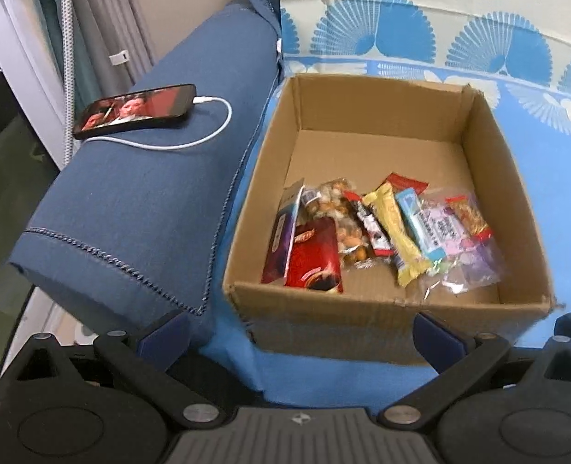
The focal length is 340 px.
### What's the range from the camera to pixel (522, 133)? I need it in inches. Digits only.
20.1

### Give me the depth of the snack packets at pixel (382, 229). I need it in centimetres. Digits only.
36.9

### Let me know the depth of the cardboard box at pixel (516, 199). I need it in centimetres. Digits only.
30.0

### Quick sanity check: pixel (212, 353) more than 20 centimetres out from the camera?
yes

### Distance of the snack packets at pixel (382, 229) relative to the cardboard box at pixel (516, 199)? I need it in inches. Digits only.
6.1

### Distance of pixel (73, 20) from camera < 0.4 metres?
no

